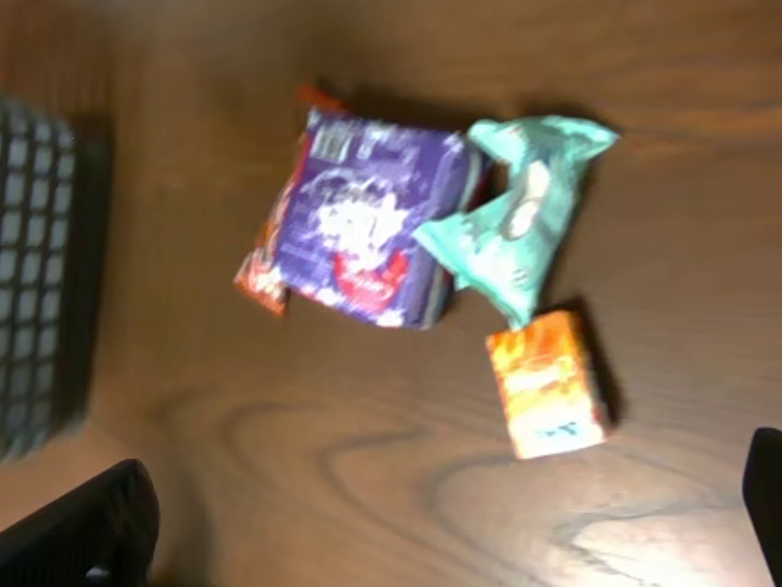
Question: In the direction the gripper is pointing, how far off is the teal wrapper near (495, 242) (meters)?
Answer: 0.236 m forward.

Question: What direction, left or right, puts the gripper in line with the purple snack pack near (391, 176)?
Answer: Left for the purple snack pack near (391, 176).

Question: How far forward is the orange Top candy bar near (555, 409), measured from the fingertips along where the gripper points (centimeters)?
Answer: 19.3 cm along the approach axis.

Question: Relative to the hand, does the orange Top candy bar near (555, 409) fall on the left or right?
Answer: Right, as far as I can tell.

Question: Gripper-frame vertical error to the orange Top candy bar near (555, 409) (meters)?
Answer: For the arm to point straight at the orange Top candy bar near (555, 409), its up/down shift in the end effector's frame is 0.128 m down.

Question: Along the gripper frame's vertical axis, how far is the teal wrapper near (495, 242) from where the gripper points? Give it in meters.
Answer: For the arm to point straight at the teal wrapper near (495, 242), its up/down shift in gripper coordinates is 0.047 m down.

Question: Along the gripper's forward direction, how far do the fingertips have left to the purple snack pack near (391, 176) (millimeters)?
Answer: 279 mm ahead.

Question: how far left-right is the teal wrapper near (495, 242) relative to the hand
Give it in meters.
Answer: 0.034 m to the right to line up with the teal wrapper near (495, 242).

